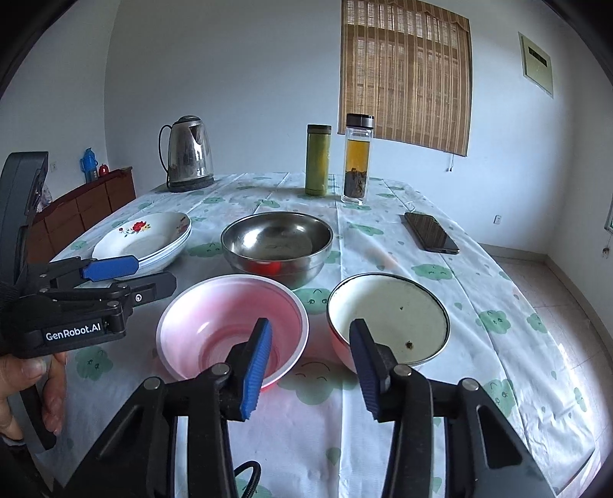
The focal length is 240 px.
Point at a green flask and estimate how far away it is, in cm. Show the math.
Position in the image: (318, 159)
Edges: (305, 159), (329, 160)
Apparent size = sqrt((329 - 305)**2 + (160 - 159)**2) = 24 px
Actual size ~ 5.9 cm
Distance from the camera = focal length * actual size / apparent size = 240 * 5.9 / 24 = 59.0 cm
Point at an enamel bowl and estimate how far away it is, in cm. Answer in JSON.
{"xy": [387, 318], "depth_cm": 22.9}
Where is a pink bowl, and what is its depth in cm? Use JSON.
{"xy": [232, 326], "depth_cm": 20.7}
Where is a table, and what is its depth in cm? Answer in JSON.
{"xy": [479, 307], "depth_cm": 24.8}
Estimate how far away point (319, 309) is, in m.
0.248
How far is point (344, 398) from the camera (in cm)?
16.1
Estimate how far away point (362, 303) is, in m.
0.227
